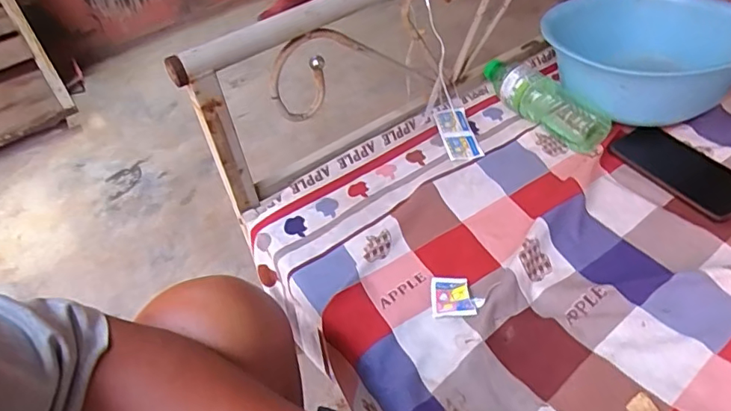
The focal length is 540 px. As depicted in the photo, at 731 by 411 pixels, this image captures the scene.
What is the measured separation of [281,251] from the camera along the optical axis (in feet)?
2.083

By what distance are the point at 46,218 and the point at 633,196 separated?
3.729ft

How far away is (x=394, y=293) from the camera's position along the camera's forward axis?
1.904 ft

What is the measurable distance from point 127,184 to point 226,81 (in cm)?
40.7

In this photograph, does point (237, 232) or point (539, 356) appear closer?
point (539, 356)

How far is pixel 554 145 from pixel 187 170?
85.5 cm

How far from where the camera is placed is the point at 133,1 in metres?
1.488

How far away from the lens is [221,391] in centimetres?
33.1

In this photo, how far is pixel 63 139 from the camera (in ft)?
4.336

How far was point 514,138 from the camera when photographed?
0.745 meters

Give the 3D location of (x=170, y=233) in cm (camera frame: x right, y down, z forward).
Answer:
(-41.1, 5.9, 113.0)

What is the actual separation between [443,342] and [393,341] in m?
0.050

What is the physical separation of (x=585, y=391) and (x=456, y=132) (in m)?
0.387

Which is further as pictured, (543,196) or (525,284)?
(543,196)

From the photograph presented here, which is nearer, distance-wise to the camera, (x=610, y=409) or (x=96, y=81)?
(x=610, y=409)

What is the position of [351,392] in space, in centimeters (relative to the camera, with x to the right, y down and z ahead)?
(-1.5, 19.8, 56.5)

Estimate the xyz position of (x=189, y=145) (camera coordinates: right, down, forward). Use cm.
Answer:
(-43.7, -14.9, 133.0)

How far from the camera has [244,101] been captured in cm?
144.2

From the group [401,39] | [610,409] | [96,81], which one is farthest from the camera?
[96,81]

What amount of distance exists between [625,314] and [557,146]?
0.865ft

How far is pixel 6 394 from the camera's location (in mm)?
278

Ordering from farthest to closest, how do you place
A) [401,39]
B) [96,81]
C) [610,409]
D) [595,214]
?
1. [96,81]
2. [401,39]
3. [595,214]
4. [610,409]

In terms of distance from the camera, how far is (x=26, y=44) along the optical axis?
1.199 metres
